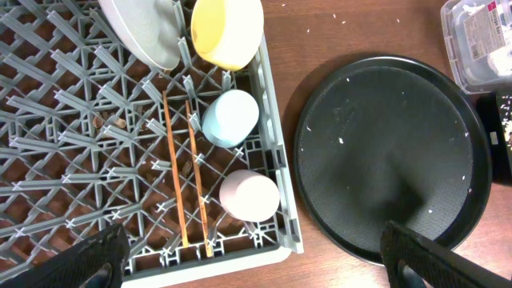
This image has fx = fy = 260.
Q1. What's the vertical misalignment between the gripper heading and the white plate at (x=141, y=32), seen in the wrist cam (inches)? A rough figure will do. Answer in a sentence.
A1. Offset is 2 inches up.

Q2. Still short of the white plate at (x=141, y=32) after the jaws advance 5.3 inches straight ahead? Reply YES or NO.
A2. YES.

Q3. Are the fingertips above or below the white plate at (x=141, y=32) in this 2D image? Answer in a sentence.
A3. The fingertips appear below the white plate at (x=141, y=32) in the 2D image.

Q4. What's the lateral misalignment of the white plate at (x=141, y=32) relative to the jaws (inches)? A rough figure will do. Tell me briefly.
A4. Best guess: 6 inches left.

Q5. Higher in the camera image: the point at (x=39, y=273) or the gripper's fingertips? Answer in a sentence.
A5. In the camera image, the gripper's fingertips appear higher than the point at (x=39, y=273).

